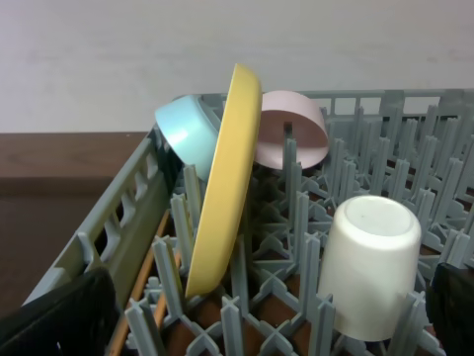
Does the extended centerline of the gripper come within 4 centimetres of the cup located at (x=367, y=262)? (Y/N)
N

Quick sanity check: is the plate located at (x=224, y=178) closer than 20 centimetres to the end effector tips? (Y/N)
Y

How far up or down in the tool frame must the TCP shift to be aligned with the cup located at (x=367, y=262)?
6.3 centimetres down

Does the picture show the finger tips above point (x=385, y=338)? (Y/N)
Y

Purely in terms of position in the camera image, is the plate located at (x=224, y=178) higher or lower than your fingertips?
higher

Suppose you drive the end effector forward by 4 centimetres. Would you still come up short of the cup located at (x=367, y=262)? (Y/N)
Y

